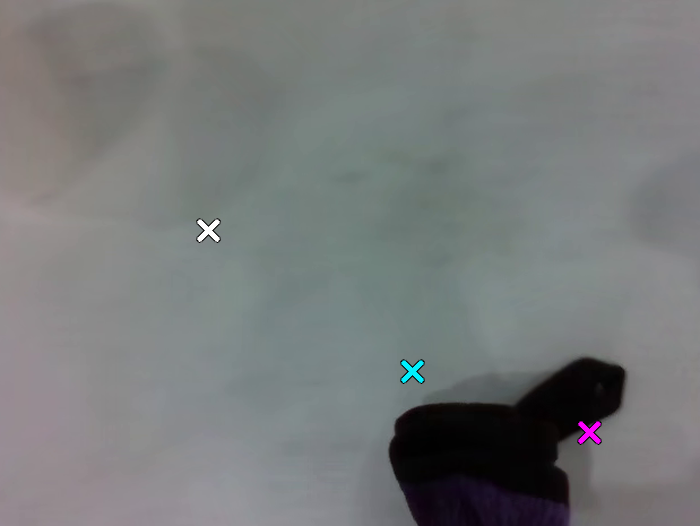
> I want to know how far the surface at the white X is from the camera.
Approx. 10.2 in.
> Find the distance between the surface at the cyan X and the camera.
Approx. 9.4 in.
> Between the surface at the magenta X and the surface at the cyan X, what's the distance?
Approx. 2.4 in.
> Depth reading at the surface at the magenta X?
Approx. 8.9 in.
